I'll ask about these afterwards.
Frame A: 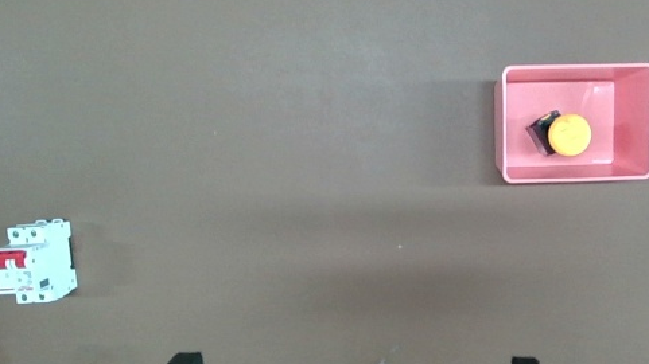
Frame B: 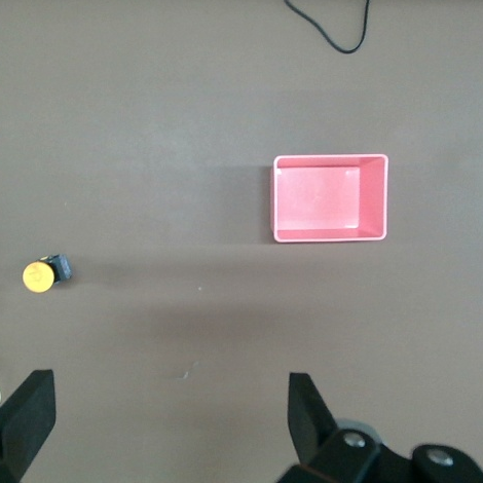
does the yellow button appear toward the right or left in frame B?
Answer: left
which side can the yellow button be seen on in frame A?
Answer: right
